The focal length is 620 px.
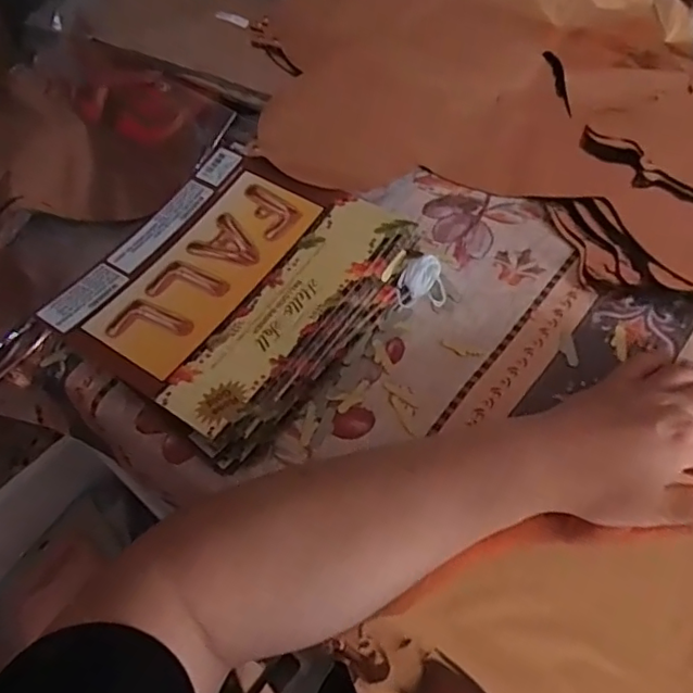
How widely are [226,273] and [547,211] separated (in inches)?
9.69

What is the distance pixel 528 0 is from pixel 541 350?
13.46 inches

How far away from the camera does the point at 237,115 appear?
0.474 metres

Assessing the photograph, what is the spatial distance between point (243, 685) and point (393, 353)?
635 millimetres

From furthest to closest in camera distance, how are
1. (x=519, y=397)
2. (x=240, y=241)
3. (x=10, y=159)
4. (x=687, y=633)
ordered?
(x=10, y=159) > (x=240, y=241) > (x=519, y=397) > (x=687, y=633)

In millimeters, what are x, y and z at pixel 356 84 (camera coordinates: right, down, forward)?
(9, -220, 520)

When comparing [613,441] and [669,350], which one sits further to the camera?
[669,350]

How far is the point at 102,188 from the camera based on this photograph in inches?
19.11

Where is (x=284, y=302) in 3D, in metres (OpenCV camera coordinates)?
(-0.041, -0.029, 0.408)

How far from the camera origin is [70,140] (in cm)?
52.0

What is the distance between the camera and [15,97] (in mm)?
533

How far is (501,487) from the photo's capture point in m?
0.317

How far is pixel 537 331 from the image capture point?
416 mm

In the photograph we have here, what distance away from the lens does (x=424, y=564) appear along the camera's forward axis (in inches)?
12.22

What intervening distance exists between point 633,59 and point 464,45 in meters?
0.150

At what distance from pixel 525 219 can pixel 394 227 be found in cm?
11.1

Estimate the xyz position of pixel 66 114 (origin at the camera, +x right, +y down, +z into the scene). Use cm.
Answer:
(-23.6, -19.6, 52.4)

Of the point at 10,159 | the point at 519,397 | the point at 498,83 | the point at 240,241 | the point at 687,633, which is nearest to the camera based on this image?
the point at 687,633

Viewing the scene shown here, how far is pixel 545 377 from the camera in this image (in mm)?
397

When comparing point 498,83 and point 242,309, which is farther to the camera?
point 498,83

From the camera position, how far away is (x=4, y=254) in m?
0.454

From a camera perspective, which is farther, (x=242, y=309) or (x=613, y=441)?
(x=242, y=309)

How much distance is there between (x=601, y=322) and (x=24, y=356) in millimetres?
391
